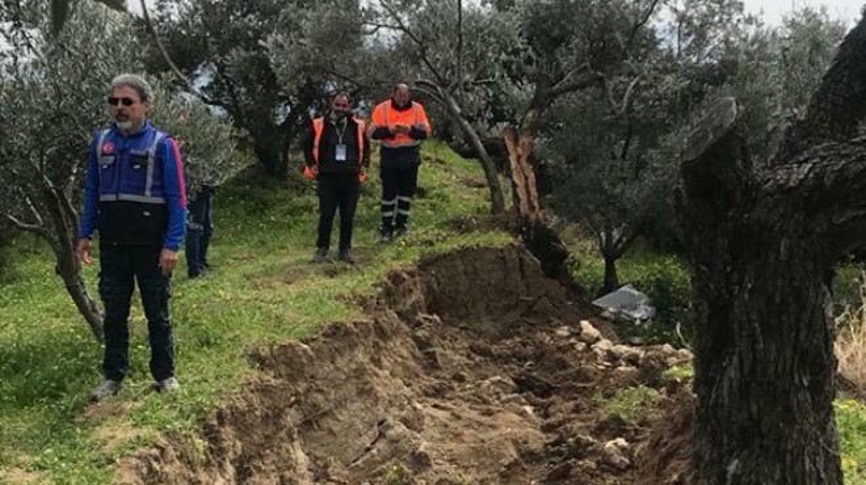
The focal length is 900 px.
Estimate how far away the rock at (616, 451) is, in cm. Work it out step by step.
Endpoints: (617, 437), (617, 469)
True size: about 23.5 cm
Apparent size = 469 - 437 = 32 px
Depth = focal length * true size / apparent size = 900 * 23.5 / 32 = 660.9 cm
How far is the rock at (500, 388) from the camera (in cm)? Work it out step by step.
Endpoints: (479, 386), (517, 388)
True size: about 37.7 cm
Apparent size = sqrt((517 - 479)^2 + (388 - 386)^2) = 38 px
Depth = focal length * true size / apparent size = 900 * 37.7 / 38 = 892.9 cm
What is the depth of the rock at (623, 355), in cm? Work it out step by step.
Endpoints: (607, 350), (640, 358)
True size: about 35.4 cm
Apparent size = sqrt((640 - 607)^2 + (358 - 350)^2) = 34 px
Depth = focal length * true size / apparent size = 900 * 35.4 / 34 = 937.1 cm
